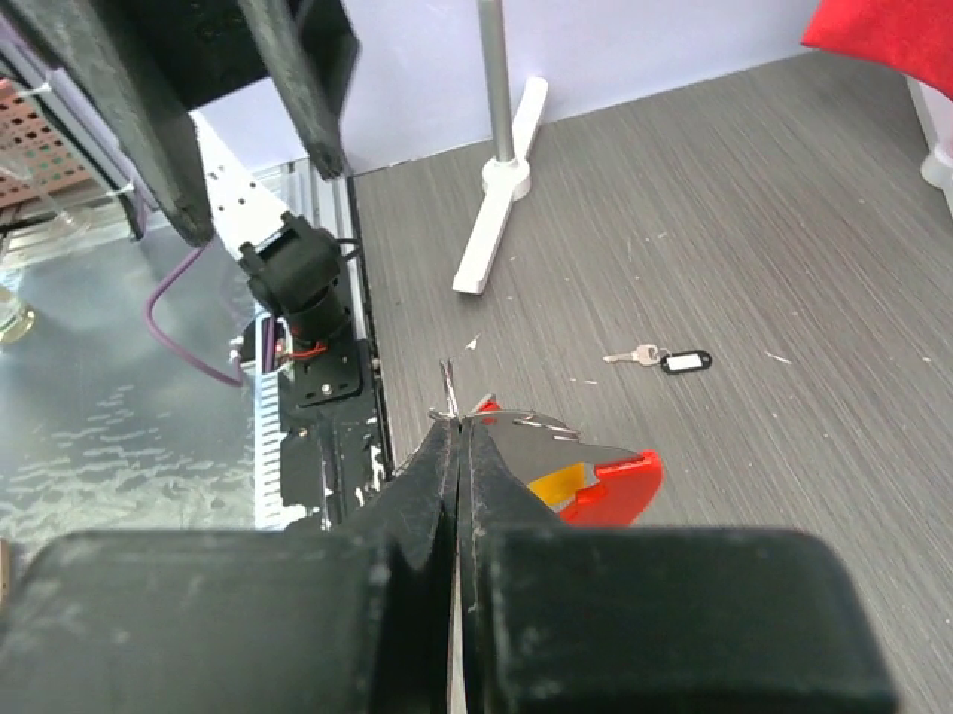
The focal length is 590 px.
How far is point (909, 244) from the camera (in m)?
0.582
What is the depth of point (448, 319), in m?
0.632
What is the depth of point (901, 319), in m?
0.540
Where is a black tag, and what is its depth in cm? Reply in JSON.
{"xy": [696, 360], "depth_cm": 55.2}
